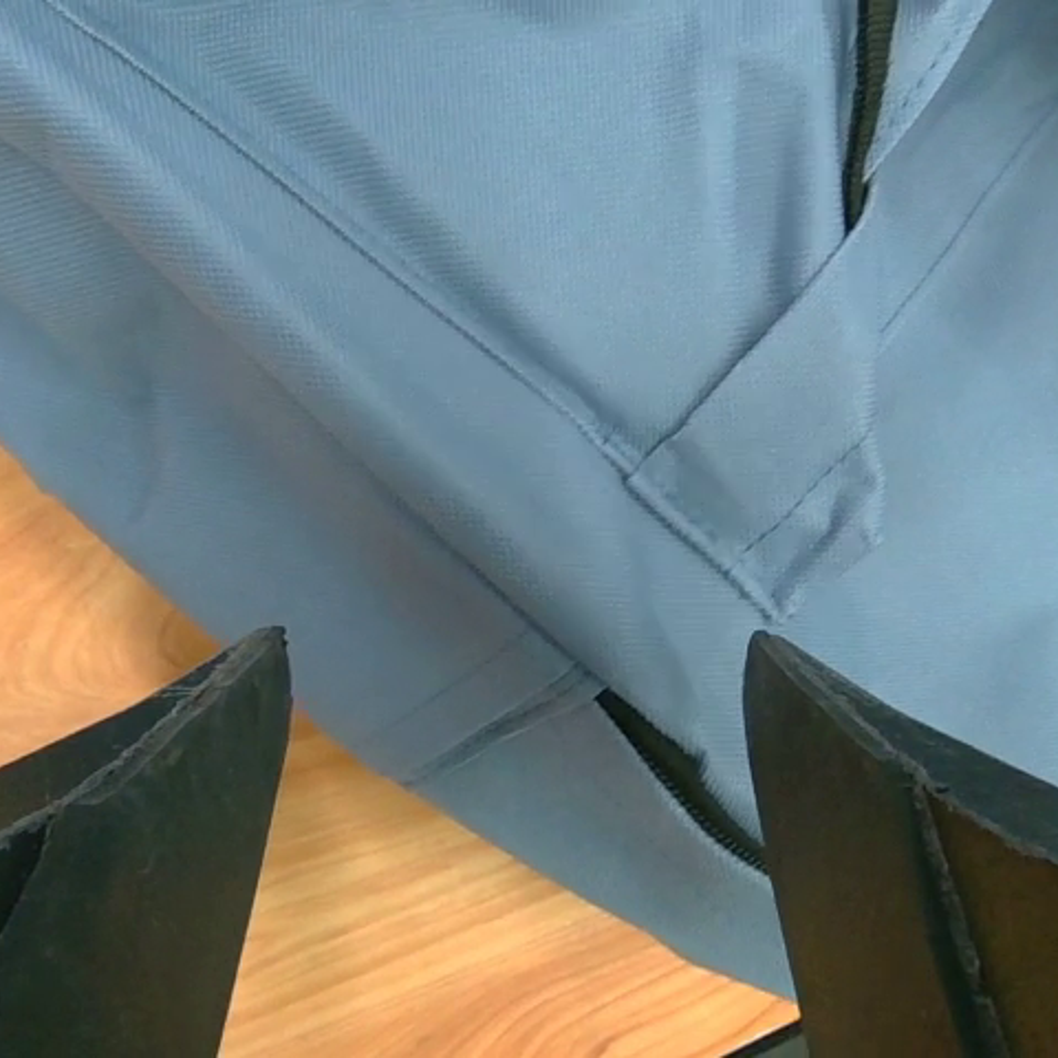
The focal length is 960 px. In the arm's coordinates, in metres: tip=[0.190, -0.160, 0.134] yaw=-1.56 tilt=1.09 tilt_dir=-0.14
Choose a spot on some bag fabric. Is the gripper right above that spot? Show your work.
Bag fabric: pixel (386, 285)
Spot straight below the gripper: (484, 656)
Error right in the image ≈ -0.021 m
Error up in the image ≈ 0.060 m
Image right, in the arm's axes = (cos(yaw), sin(yaw)) = (cos(-1.56), sin(-1.56)) = (0.011, -1.000)
Image up, in the arm's axes = (-sin(yaw), cos(yaw)) = (1.000, 0.011)
Move = error right × image right + error up × image up = -0.021 × (0.011, -1.000) + 0.060 × (1.000, 0.011) = (0.060, 0.022) m
New position = tip + move = (0.190, -0.160) + (0.060, 0.022) = (0.250, -0.138) m
Length of the move = √(0.060² + 0.022²) = 0.064 m
Lined up (within 0.02 m)? 0.064 ≥ 0.02, so no
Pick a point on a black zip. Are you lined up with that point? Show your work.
Black zip: pixel (666, 759)
Spot straight below the gripper: (484, 656)
Error right in the image ≈ 0.028 m
Error up in the image ≈ -0.017 m
Image right, in the arm's axes = (cos(yaw), sin(yaw)) = (cos(-1.56), sin(-1.56)) = (0.011, -1.000)
Image up, in the arm's axes = (-sin(yaw), cos(yaw)) = (1.000, 0.011)
Move = error right × image right + error up × image up = 0.028 × (0.011, -1.000) + (-0.017) × (1.000, 0.011) = (-0.017, -0.028) m
New position = tip + move = (0.190, -0.160) + (-0.017, -0.028) = (0.173, -0.188) m
Length of the move = √((-0.017)² + (-0.028)²) = 0.033 m
Lined up (within 0.02 m)? 0.033 ≥ 0.02, so no
